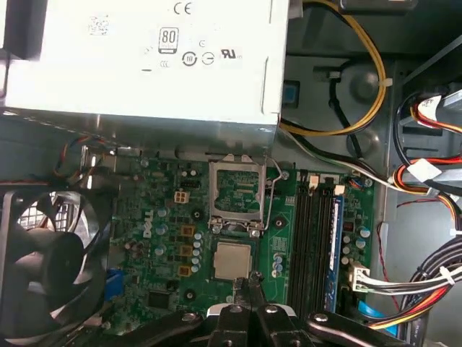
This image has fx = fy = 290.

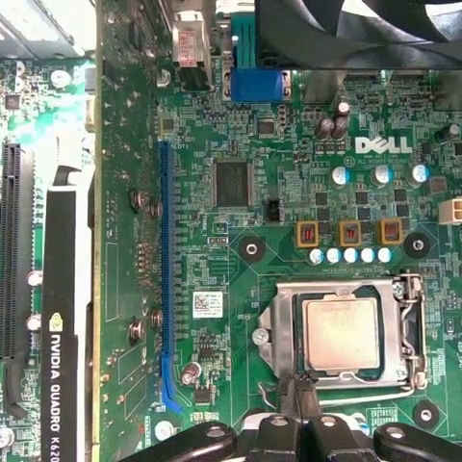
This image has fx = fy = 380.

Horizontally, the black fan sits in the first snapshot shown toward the left.
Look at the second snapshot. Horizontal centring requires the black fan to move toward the left.
